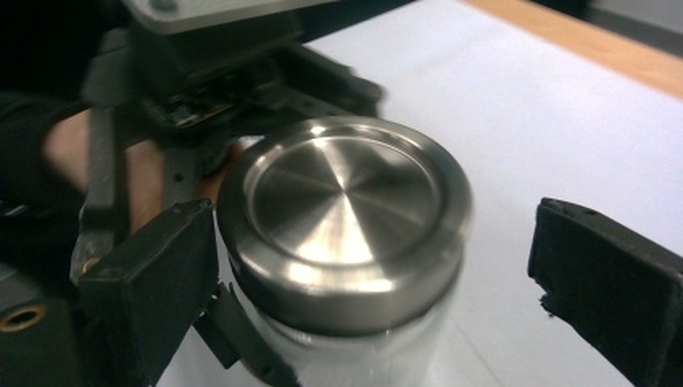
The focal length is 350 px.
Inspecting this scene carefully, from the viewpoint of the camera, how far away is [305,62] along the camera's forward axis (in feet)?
0.488

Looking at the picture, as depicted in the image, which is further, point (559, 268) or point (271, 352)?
point (271, 352)

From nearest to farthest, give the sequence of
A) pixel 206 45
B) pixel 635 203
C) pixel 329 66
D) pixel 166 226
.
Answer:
pixel 166 226
pixel 206 45
pixel 329 66
pixel 635 203

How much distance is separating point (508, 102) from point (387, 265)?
329 millimetres

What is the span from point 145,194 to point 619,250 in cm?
13.9

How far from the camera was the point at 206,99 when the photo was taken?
0.396 ft

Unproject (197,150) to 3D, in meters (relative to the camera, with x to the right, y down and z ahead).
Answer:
(-0.050, -0.015, 0.121)

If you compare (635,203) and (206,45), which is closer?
(206,45)

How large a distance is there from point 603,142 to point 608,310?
0.972 ft

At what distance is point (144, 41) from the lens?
101mm

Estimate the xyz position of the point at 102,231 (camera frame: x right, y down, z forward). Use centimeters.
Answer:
(-6.9, 1.1, 10.0)

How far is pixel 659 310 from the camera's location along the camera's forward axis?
0.202 ft

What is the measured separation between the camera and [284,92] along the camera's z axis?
0.135 metres

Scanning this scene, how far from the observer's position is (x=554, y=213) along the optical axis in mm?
83

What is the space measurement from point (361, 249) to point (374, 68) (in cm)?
37.2

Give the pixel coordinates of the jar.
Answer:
(355, 345)

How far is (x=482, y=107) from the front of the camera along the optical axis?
1.160 feet

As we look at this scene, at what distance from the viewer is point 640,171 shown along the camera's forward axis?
10.92 inches
